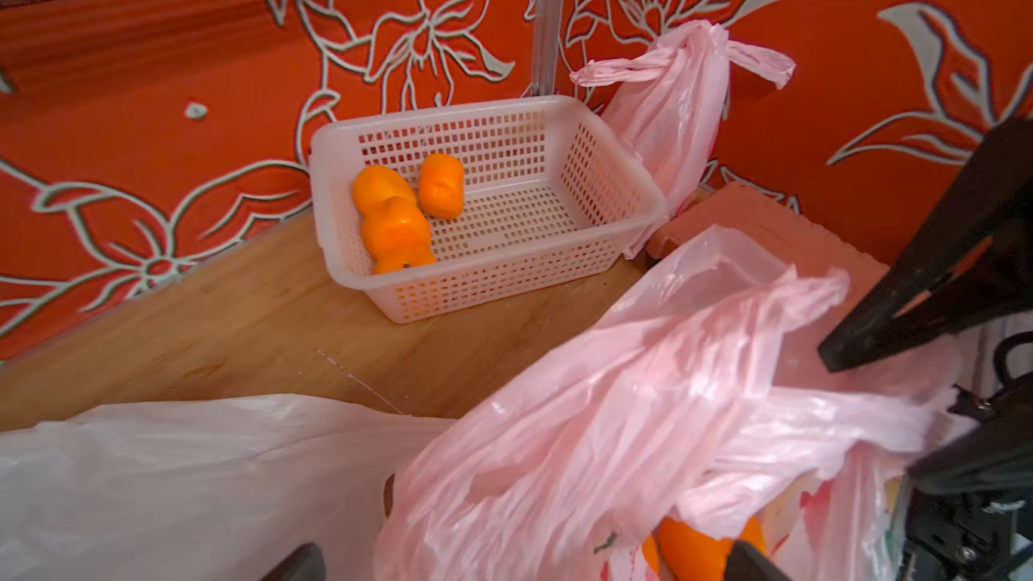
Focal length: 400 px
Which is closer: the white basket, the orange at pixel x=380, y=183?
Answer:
The orange, by the look of it.
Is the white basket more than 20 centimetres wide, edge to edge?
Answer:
yes
